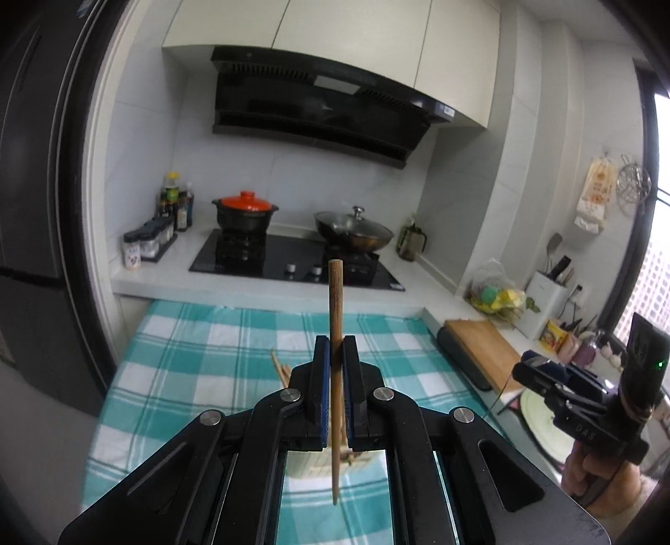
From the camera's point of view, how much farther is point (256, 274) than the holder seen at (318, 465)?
approximately 47.5 cm
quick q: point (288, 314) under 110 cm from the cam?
yes
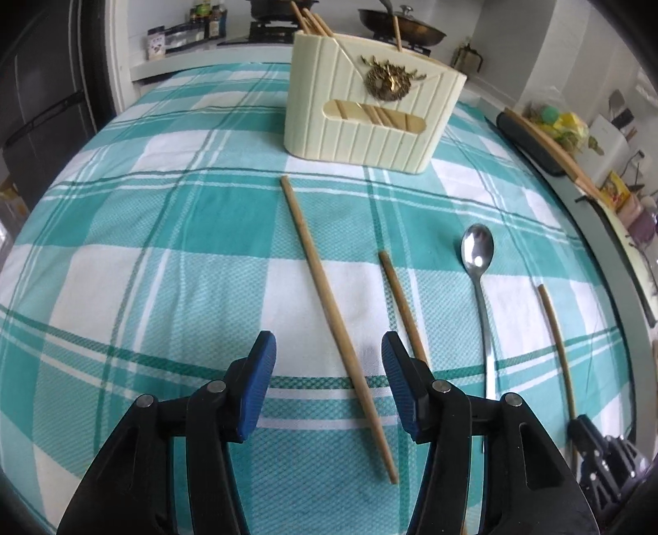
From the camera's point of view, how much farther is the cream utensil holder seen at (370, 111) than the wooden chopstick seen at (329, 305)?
approximately 4.0 cm
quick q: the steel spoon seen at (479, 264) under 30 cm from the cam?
yes
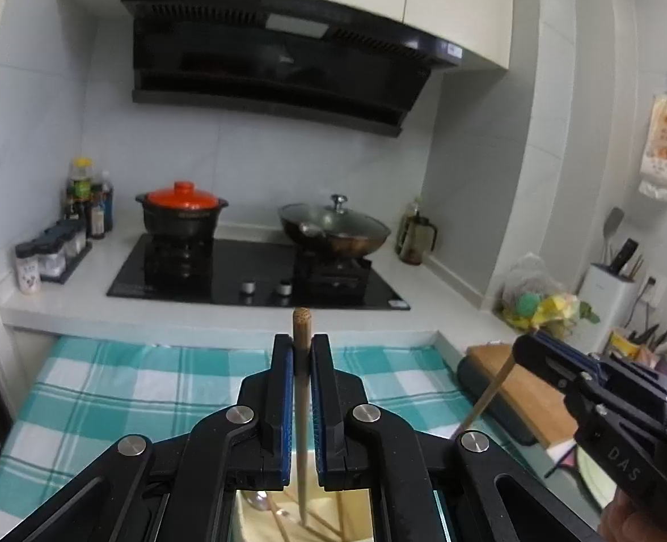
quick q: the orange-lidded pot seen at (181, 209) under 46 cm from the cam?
no
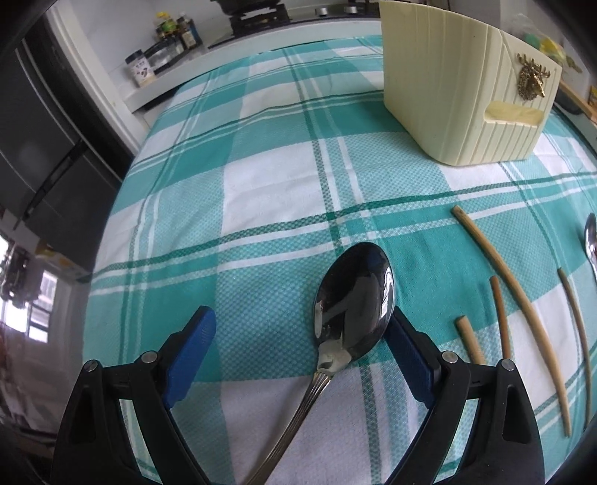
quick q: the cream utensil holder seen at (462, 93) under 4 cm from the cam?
no
